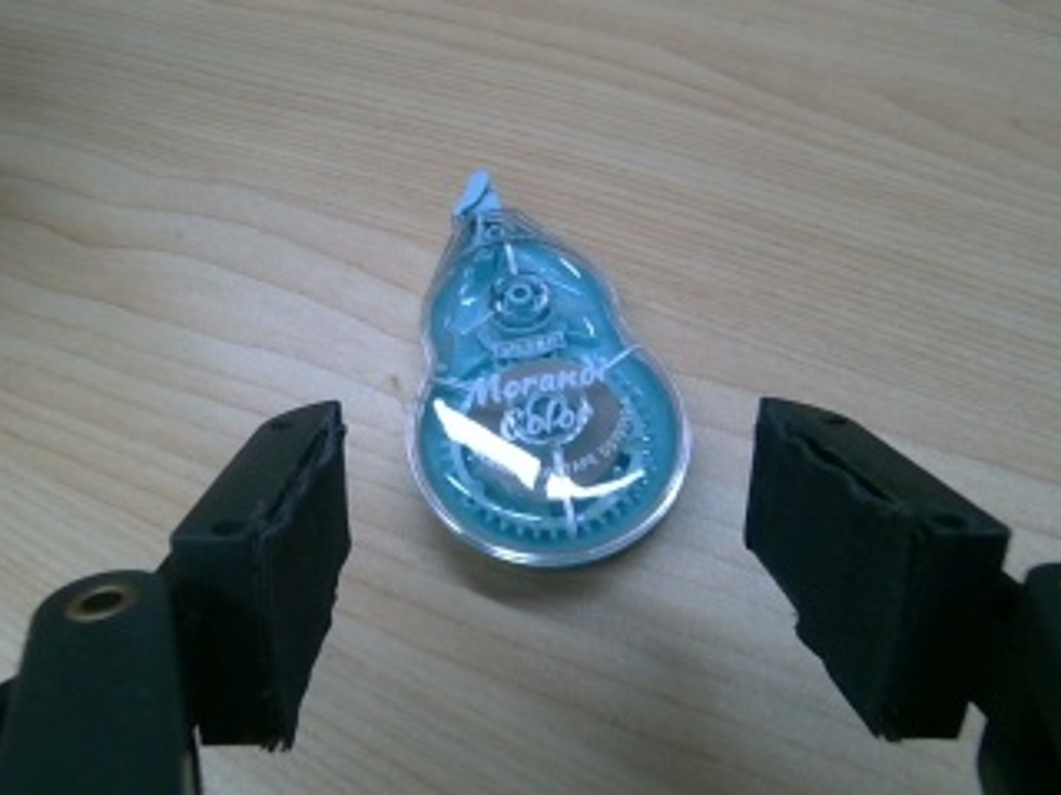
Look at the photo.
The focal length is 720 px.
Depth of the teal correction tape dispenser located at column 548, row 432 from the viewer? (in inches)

5.1

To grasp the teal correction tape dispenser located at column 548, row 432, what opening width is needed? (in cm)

4.9

